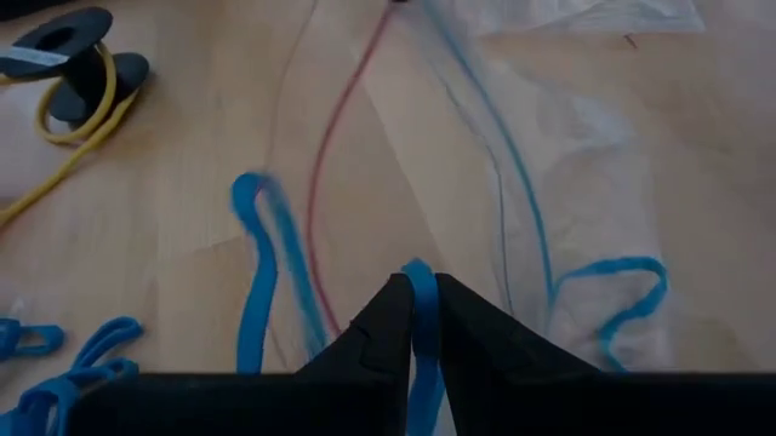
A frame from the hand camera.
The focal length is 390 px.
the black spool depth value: 0.232 meters
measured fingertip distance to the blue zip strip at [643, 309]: 0.097 meters
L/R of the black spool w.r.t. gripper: Left
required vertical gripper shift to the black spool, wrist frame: Up 0.080 meters
